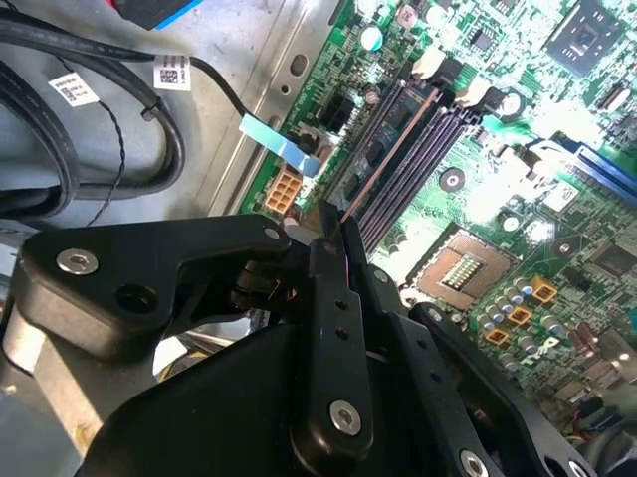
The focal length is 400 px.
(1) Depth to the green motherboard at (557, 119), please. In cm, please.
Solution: 16.9
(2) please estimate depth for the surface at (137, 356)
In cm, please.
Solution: 6.8
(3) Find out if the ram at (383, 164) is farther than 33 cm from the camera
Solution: nope
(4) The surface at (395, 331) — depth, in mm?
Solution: 94
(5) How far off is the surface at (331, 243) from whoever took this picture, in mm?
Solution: 130
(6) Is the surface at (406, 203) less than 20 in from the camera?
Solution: yep
